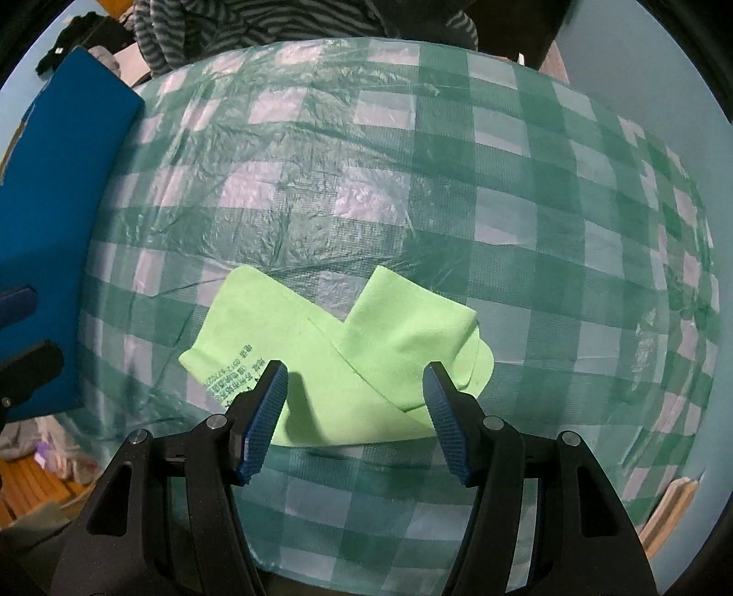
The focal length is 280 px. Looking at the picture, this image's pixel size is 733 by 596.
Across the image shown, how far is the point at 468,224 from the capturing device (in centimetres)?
12.8

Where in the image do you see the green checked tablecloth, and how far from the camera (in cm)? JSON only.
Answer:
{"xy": [412, 183], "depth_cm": 13.3}

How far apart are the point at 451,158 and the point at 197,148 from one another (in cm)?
16.4

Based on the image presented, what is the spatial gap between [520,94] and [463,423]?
0.199 meters

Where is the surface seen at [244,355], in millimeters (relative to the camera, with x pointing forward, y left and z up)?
(133, 55, -29)

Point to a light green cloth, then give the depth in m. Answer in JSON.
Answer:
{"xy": [352, 353], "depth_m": 0.126}

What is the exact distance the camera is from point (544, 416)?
0.374 ft

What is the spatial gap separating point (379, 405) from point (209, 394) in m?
0.093

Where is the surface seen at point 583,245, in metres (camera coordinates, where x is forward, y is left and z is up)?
(0.118, -0.128, 0.029)

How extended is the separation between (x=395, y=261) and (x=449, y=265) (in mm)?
26

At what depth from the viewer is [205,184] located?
148mm

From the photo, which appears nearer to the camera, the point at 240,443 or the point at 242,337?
the point at 240,443

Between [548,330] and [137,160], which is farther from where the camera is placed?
[137,160]

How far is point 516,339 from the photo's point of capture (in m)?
0.120

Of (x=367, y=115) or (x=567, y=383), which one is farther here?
(x=367, y=115)

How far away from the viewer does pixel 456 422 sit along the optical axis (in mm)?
76

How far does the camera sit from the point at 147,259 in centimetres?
15.0

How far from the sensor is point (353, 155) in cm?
13.8

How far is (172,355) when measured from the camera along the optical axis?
141 millimetres
